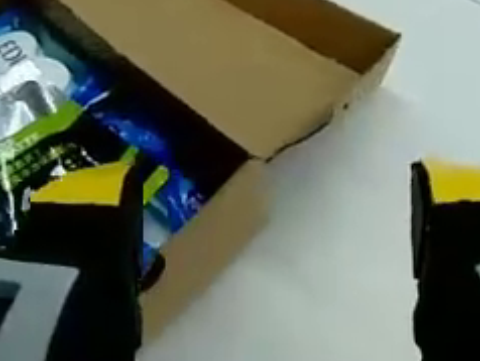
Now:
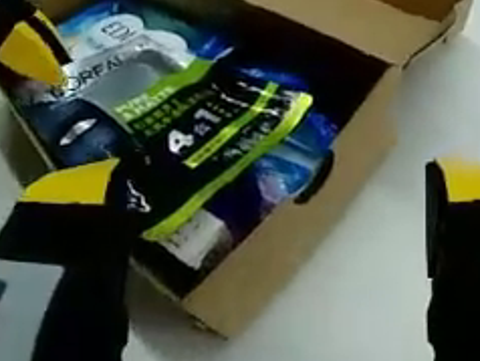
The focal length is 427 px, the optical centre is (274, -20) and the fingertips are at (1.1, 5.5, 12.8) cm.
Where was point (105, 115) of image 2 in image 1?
out of view
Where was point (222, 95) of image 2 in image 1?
[83, 152]
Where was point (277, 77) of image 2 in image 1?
[140, 139]
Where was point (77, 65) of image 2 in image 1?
out of view
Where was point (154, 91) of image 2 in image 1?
[20, 136]
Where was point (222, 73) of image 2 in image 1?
[88, 126]
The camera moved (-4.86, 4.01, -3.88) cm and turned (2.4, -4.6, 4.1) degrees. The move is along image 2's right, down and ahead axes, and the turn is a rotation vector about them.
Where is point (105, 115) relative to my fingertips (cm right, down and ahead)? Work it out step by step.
Same point in image 1: out of view, so can't triangulate
Estimated depth ≈ 22.1 cm
Right of the camera ≈ -9.6 cm
Down from the camera ≈ 7.7 cm
Offset = (right, down, depth) - fingertips = (-9.6, 7.7, 22.1) - (1.1, 5.5, 12.8) = (-10.7, 2.2, 9.3) cm
Between the fingers? no
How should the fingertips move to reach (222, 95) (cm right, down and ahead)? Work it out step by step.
Same point in image 1: (83, 152)
Lens distortion: too large to triangulate
Estimated depth ≈ 24.0 cm
Right of the camera ≈ -3.0 cm
Down from the camera ≈ 6.7 cm
Offset = (right, down, depth) - fingertips = (-3.0, 6.7, 24.0) - (1.1, 5.5, 12.8) = (-4.1, 1.2, 11.2) cm
Between the fingers? no
